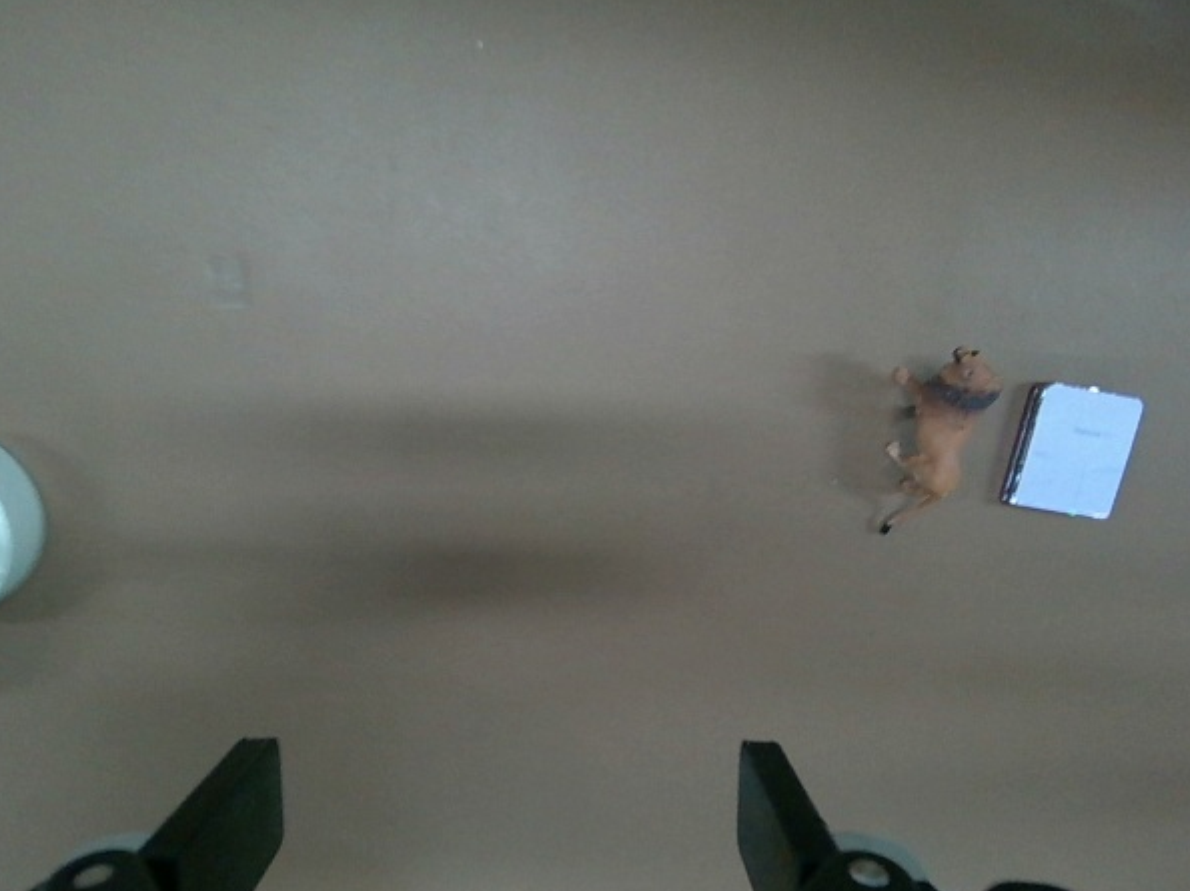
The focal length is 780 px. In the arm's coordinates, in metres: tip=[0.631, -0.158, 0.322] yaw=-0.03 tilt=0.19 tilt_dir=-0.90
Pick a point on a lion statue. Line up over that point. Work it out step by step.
Lion statue: at (942, 439)
Going straight down, the gripper lands at: (479, 446)
Gap right in the image ~ 0.277 m
Gap up in the image ~ 0.001 m
Image right, in the arm's axes = (cos(yaw), sin(yaw)) = (cos(-0.03), sin(-0.03)) = (1.000, -0.030)
Image up, in the arm's axes = (-sin(yaw), cos(yaw)) = (0.030, 1.000)
Move = gap right * image right + gap up * image up = 0.277 * (1.000, -0.030) + 0.001 * (0.030, 1.000) = (0.277, -0.007) m
New position = tip + move = (0.631, -0.158) + (0.277, -0.007) = (0.908, -0.165) m
Length of the move = sqrt(0.277**2 + (-0.007)**2) = 0.277 m
Already lined up (within 0.02 m)? 0.277 >= 0.02, so no
